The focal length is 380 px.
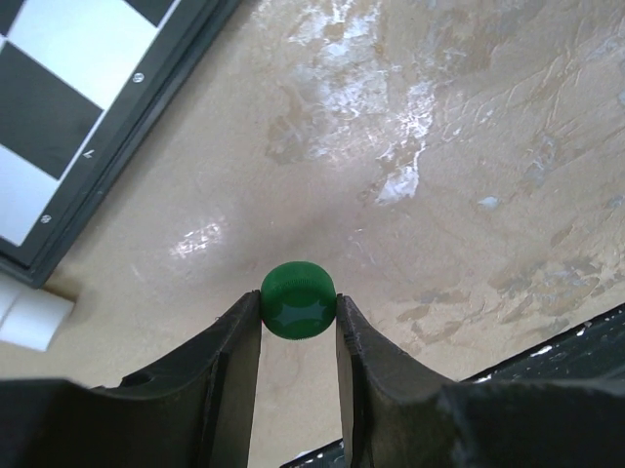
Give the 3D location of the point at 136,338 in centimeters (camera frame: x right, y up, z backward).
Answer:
(-10.0, -5.6, -20.7)

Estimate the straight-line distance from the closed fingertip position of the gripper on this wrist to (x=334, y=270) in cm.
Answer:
5.4

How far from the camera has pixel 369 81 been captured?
6.38 inches

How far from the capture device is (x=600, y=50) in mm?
165

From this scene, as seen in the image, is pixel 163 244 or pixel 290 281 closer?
pixel 290 281

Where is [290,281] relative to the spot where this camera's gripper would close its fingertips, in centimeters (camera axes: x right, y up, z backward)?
(-0.2, 0.8, 0.9)

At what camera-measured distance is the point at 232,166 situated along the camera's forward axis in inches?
6.77

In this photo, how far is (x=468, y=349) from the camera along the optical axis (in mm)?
231

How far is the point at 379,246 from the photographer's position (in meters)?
0.196

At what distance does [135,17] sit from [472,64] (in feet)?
0.437

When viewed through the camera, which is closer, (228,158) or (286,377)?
(228,158)

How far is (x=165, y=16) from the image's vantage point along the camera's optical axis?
0.128 metres

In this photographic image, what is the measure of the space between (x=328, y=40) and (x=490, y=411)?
0.155 m

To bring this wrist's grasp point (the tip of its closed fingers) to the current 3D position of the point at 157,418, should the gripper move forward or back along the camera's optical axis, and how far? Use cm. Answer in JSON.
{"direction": "back", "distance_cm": 10.2}

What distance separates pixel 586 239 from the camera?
205mm

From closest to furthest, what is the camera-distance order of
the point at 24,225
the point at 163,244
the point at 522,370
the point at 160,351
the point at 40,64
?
the point at 40,64 → the point at 24,225 → the point at 163,244 → the point at 160,351 → the point at 522,370

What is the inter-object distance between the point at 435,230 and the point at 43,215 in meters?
0.177

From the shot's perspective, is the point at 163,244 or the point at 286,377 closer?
the point at 163,244

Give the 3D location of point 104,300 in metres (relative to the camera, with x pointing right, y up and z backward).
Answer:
(-0.110, -0.033, -0.195)

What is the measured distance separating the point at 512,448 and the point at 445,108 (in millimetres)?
164

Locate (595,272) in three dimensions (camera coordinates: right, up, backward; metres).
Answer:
(0.158, -0.020, -0.216)

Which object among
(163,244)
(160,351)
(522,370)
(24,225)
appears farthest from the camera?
(522,370)

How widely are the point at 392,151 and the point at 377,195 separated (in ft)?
0.072

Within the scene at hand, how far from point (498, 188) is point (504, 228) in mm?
23

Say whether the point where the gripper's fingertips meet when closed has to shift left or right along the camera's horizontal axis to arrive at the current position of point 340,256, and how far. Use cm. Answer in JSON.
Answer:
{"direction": "right", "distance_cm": 1.9}

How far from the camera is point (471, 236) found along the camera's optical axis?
19.8 cm

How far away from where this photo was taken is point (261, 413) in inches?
9.40
